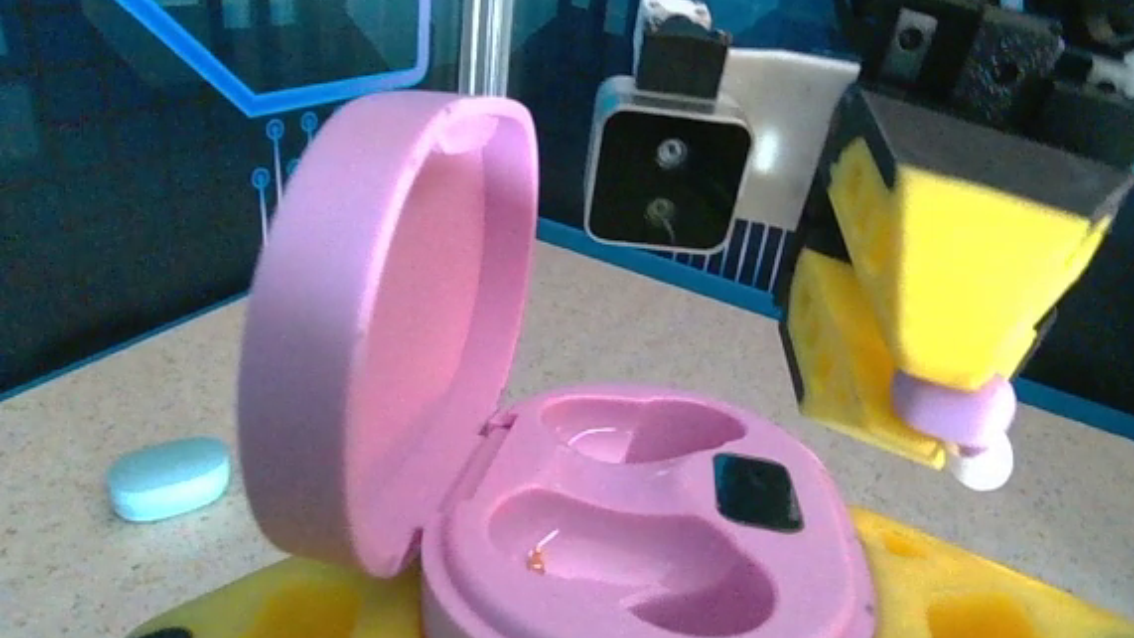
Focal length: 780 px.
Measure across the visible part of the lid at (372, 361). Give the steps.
True span ≈ 3.5 cm
Edge pixels: (327, 560), (434, 95)
Apparent span = √((434 - 327)² + (560 - 95)²) = 477 px
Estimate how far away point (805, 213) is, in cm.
20.8
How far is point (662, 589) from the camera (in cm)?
6.8
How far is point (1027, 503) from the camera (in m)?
0.537
